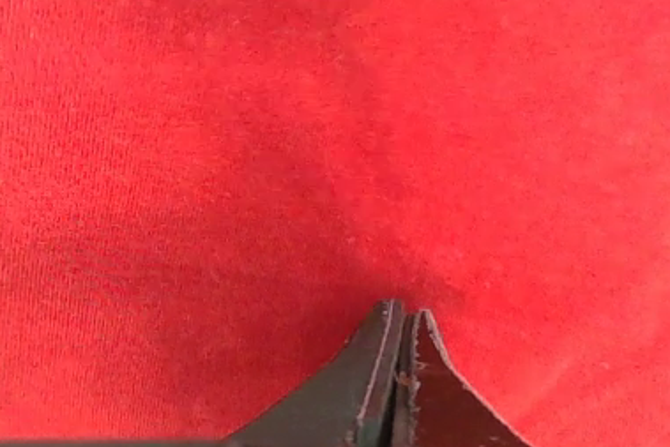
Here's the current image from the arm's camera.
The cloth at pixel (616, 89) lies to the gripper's right.
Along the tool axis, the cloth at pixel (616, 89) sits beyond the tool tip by 3.7 centimetres.
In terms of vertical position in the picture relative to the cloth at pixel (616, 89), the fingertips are further down.
